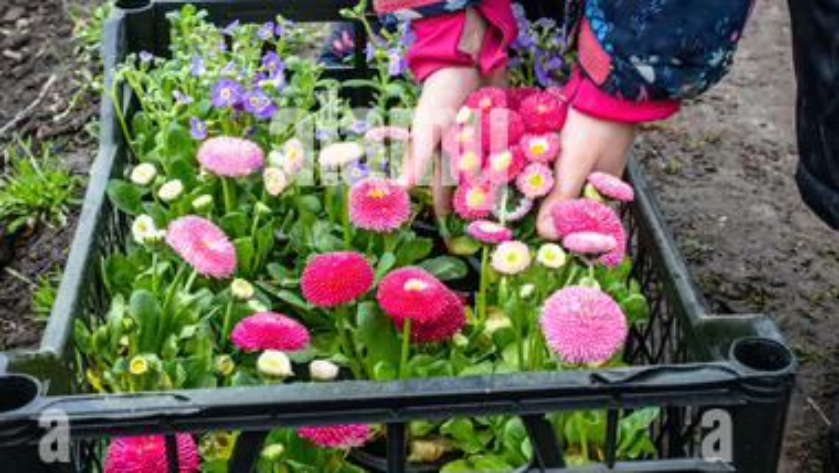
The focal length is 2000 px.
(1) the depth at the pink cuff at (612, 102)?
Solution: 45.2 in.
